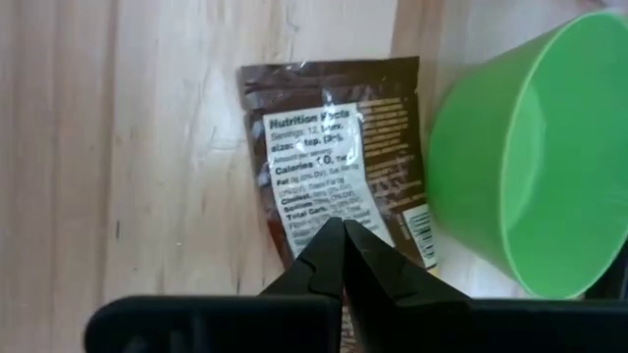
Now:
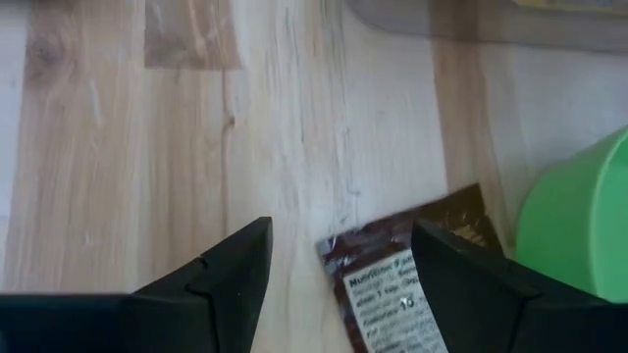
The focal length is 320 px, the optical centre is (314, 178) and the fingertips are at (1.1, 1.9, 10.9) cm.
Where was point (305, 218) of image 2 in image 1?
[230, 38]
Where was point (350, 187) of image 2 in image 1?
[290, 18]
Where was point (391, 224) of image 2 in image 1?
[326, 72]
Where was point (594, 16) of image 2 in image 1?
out of view
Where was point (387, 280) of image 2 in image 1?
[309, 132]
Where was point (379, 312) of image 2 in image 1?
[294, 162]
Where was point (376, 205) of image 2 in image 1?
[315, 47]
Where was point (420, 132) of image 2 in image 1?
out of view
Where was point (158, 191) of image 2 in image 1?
out of view
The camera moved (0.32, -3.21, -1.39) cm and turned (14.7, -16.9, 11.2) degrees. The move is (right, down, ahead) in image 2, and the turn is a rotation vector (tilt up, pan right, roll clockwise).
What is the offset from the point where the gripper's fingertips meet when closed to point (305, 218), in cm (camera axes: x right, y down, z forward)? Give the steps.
Same point in image 1: (230, 38)
Lens distortion: small
With the camera's turn undone = (230, 38) rotated by (-14.7, 16.9, -11.2) degrees = (313, 139)
Shift in y = 139 - 218 = -79 px
Pixels from centre = 139 - 178 = -39 px
Depth = (focal length × move down - pixels from centre × move ahead) / shift = (320 × (-3.21) - (-39) × (-1.39)) / (-79) = (-1027.2 - 54.21) / (-79) = -1081.41 / (-79) = 13.7 cm
Right of the camera = (x - centre x) × depth / focal length = (305 - 314) × 13.7 / 320 = -0.4 cm
Down from the camera = (y - centre y) × depth / focal length = (218 - 178) × 13.7 / 320 = 1.7 cm
Offset = (right, down, depth) - fingertips = (-0.4, 1.7, 13.7) - (1.1, 1.9, 10.9) = (-1.5, -0.2, 2.8) cm
Between the fingers? no
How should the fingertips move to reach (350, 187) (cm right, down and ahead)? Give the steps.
Same point in image 1: (290, 18)
Lens distortion: small
With the camera's turn undone = (290, 18) rotated by (-14.7, 16.9, -11.2) degrees = (362, 108)
Shift in y = 108 - 187 = -79 px
Pixels from centre = 108 - 178 = -70 px
Depth = (focal length × move down - pixels from centre × move ahead) / shift = (320 × (-3.21) - (-70) × (-1.39)) / (-79) = (-1027.2 - 97.3) / (-79) = -1124.5 / (-79) = 14.2 cm
Right of the camera = (x - centre x) × depth / focal length = (350 - 314) × 14.2 / 320 = 1.6 cm
Down from the camera = (y - centre y) × depth / focal length = (187 - 178) × 14.2 / 320 = 0.4 cm
Offset = (right, down, depth) - fingertips = (1.6, 0.4, 14.2) - (1.1, 1.9, 10.9) = (0.5, -1.5, 3.3) cm
Between the fingers? no
